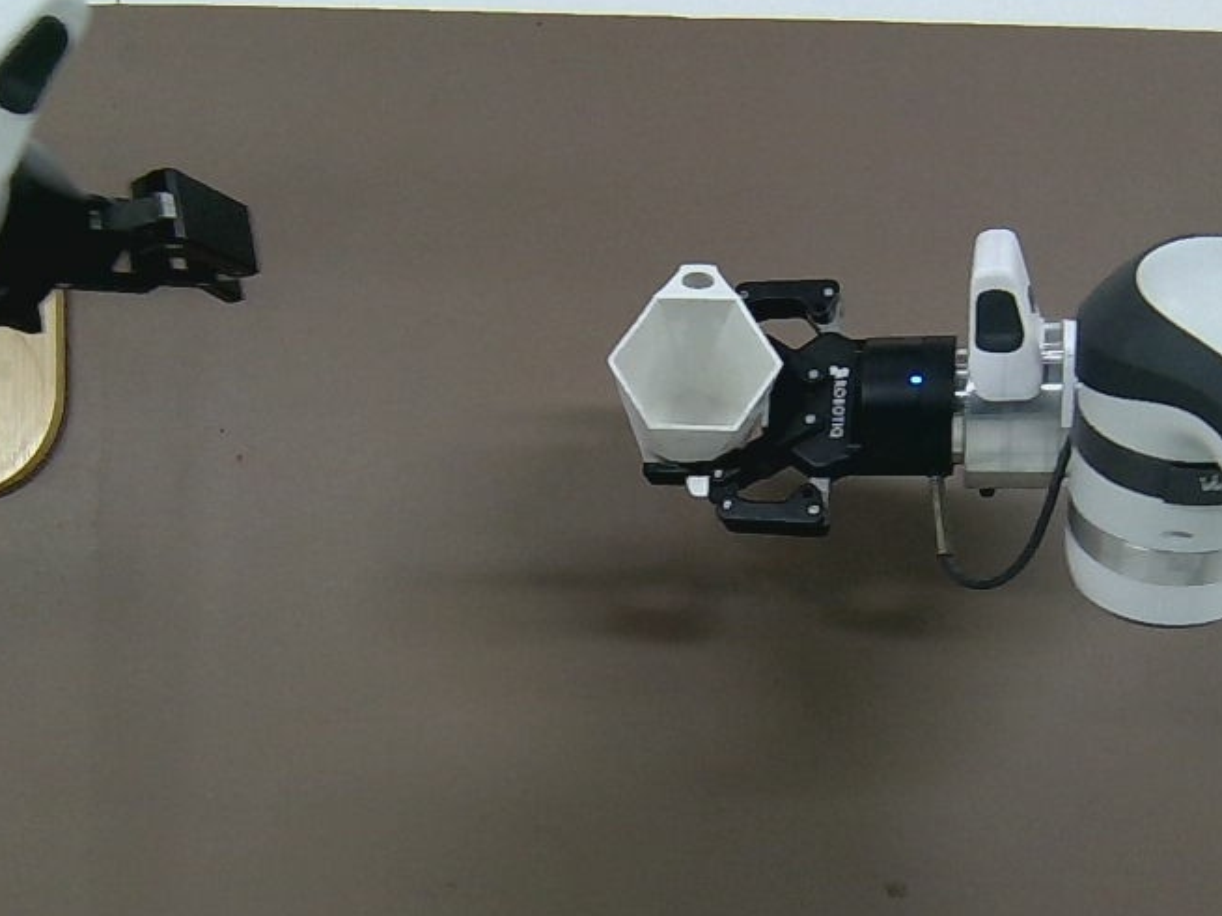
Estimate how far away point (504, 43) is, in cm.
88.2
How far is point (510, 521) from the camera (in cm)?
85.6
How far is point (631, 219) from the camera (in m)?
0.878
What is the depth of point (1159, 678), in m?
0.849
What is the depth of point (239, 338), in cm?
87.2
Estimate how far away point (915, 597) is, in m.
0.853
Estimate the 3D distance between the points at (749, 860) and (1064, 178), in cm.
51.7
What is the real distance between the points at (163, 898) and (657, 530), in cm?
40.5
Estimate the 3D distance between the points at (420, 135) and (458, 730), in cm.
41.2
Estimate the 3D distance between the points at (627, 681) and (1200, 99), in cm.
56.6
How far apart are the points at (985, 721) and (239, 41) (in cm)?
69.3
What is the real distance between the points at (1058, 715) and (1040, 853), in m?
0.092
